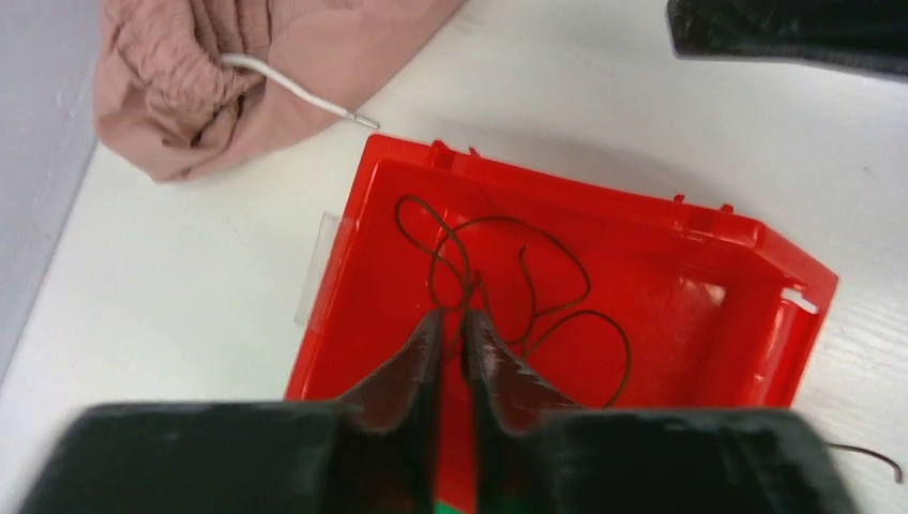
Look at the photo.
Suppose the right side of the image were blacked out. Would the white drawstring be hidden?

no

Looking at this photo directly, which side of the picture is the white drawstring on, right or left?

left

